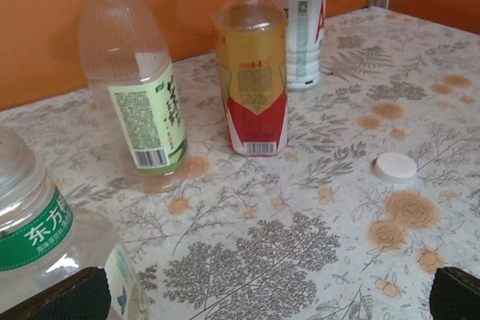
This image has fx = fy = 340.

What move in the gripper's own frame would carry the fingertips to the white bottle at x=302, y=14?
In the end effector's own frame, reaching the white bottle at x=302, y=14 takes a move of 4.1 cm to the right, 5.9 cm up and 37.5 cm forward.

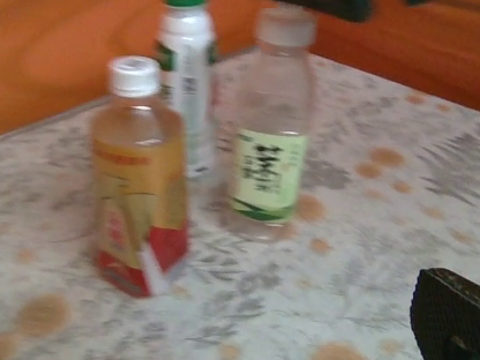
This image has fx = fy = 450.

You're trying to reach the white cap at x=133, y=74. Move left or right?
In this image, the white cap at x=133, y=74 sits on the gripper's left.

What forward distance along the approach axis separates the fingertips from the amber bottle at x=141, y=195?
The approach depth from the fingertips to the amber bottle at x=141, y=195 is about 18.2 cm.

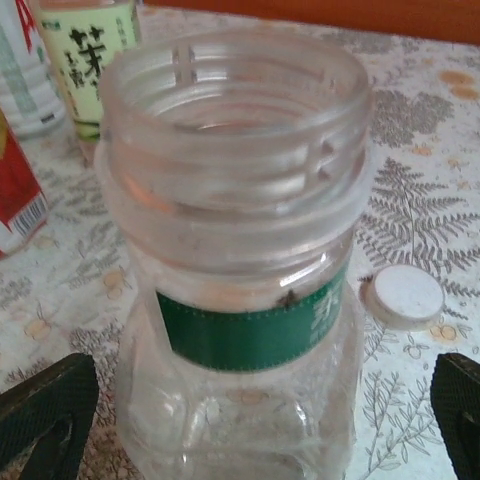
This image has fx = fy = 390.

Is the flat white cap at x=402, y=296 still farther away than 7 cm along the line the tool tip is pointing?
yes

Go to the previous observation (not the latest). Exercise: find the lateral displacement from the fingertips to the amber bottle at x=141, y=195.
Compared with the fingertips, the amber bottle at x=141, y=195 sits off to the side by 3.5 cm to the left.

